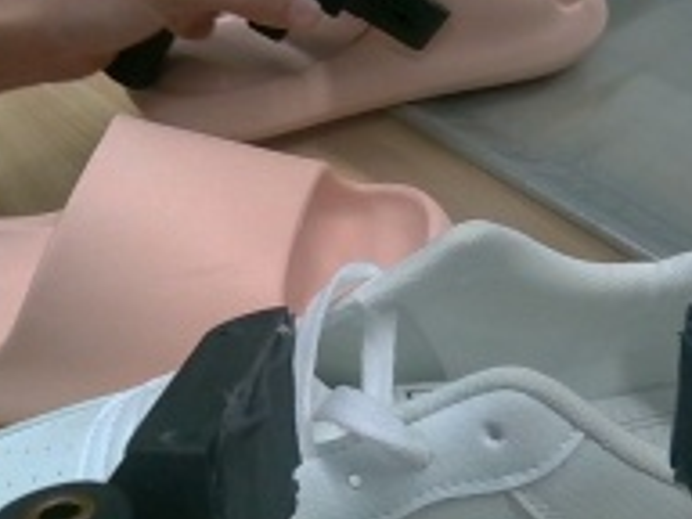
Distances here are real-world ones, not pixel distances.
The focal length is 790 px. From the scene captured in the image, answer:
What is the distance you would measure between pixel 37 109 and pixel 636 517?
402mm

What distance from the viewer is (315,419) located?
0.560ft

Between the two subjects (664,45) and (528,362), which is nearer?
(528,362)

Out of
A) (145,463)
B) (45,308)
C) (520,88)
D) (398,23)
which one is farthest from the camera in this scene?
(520,88)

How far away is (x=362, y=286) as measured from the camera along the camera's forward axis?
19.2cm

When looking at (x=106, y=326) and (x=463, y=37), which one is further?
(x=463, y=37)

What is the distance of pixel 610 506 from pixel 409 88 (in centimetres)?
28.1

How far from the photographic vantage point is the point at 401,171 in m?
0.386

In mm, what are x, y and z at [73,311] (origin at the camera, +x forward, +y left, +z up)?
(260, 86, -17)

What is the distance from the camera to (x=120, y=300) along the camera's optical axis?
0.259 meters

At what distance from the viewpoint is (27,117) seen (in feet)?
1.494

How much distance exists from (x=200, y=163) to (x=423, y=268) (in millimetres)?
120

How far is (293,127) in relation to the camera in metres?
0.407

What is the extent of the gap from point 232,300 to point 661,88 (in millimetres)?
279

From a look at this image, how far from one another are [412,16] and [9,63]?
17.2 cm

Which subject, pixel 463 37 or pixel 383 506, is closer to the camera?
pixel 383 506

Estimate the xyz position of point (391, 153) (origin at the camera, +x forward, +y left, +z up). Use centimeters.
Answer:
(39.7, -2.4, 5.3)

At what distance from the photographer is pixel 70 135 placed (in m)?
0.437

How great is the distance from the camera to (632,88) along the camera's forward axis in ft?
1.373

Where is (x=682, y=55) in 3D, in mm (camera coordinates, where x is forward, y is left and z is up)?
(438, -192, 116)

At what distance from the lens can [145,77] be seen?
14.97 inches

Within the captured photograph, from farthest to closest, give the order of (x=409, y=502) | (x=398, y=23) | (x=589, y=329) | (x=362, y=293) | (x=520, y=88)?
(x=520, y=88)
(x=398, y=23)
(x=589, y=329)
(x=362, y=293)
(x=409, y=502)

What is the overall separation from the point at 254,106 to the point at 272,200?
0.124 metres
